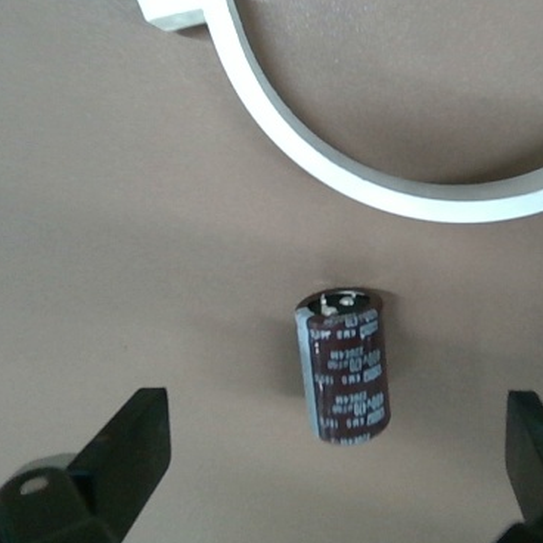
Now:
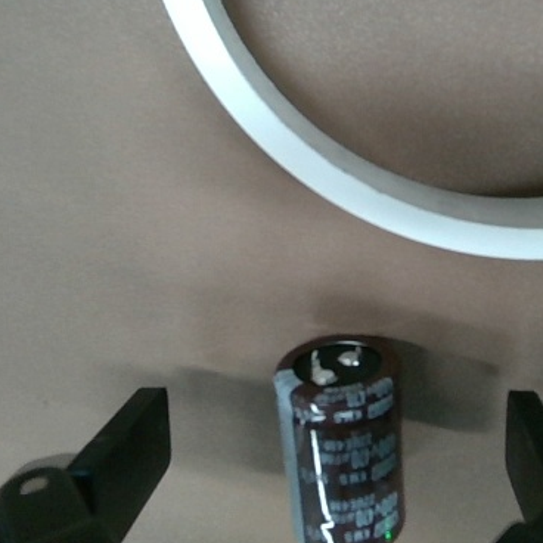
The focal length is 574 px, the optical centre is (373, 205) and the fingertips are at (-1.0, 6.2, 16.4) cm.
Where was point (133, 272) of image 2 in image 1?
[190, 246]
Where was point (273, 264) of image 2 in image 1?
[292, 236]
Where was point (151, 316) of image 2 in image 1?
[203, 279]
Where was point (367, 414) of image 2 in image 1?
[359, 332]
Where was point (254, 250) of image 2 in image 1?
[278, 226]
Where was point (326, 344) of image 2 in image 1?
[330, 294]
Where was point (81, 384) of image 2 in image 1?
[152, 332]
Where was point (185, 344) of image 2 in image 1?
[228, 297]
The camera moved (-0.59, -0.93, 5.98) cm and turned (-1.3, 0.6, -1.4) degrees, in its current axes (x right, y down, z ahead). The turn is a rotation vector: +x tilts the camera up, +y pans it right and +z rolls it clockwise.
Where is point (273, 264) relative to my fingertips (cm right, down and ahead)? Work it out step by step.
Match in image 1: (292, 236)
Lens distortion: small
With the camera's turn undone = (292, 236) rotated by (1.3, -0.6, 1.4) degrees = (285, 221)
Shift in y = 221 - 264 = -43 px
Pixels from centre = 221 - 205 = 16 px
Depth = (focal length * move down - pixels from centre * move ahead) / shift = (574 * (-0.93) - 16 * 5.98) / (-43) = (-533.82 - 95.68) / (-43) = -629.5 / (-43) = 14.6 cm
Right of the camera = (x - centre x) * depth / focal length = (273 - 373) * 14.6 / 574 = -2.5 cm
Down from the camera = (y - centre y) * depth / focal length = (264 - 205) * 14.6 / 574 = 1.5 cm
From the fingertips = (right, down, depth) - fingertips = (-2.5, 1.5, 14.6) - (-1.0, 6.2, 16.4) = (-1.5, -4.7, -1.8) cm
Is that point where the fingertips would close? no
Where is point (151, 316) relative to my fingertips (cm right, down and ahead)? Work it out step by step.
Match in image 1: (203, 279)
Lens distortion: small
With the camera's turn undone = (203, 279) rotated by (1.3, -0.6, 1.4) degrees = (195, 262)
Shift in y = 262 - 316 = -54 px
Pixels from centre = 262 - 205 = 57 px
Depth = (focal length * move down - pixels from centre * move ahead) / shift = (574 * (-0.93) - 57 * 5.98) / (-54) = (-533.82 - 340.86) / (-54) = -874.68 / (-54) = 16.2 cm
Right of the camera = (x - centre x) * depth / focal length = (151 - 373) * 16.2 / 574 = -6.3 cm
Down from the camera = (y - centre y) * depth / focal length = (316 - 205) * 16.2 / 574 = 3.1 cm
From the fingertips = (right, down, depth) - fingertips = (-6.3, 3.1, 16.2) - (-1.0, 6.2, 16.4) = (-5.3, -3.1, -0.2) cm
Is that point where the fingertips would close? no
